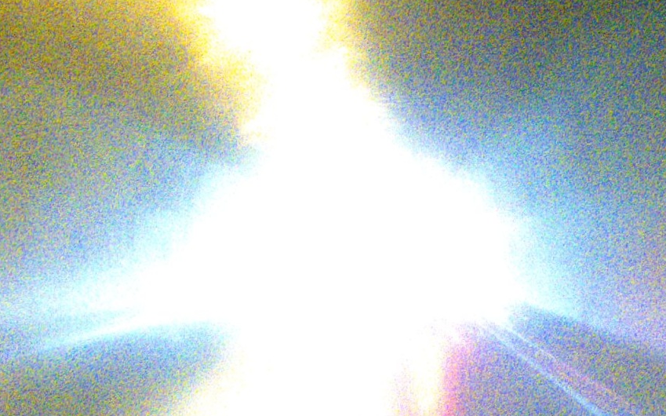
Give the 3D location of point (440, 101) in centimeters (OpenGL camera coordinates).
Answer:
(275, 257, -3223)

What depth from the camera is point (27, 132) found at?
2328 centimetres

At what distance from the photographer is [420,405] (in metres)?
25.1

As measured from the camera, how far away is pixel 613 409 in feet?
39.5

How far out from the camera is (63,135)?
25798 mm

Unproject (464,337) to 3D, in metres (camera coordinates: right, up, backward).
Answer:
(2.64, -2.49, -25.30)

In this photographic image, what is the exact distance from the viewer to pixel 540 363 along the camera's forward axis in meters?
17.3

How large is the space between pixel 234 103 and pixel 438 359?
397 inches

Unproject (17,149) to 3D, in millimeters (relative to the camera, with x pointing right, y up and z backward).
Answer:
(-5488, 963, -22661)

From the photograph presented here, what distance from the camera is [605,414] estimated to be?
11.6 metres

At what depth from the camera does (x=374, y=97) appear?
32234 mm

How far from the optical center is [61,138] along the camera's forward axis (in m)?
25.3

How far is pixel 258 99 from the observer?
3241 cm
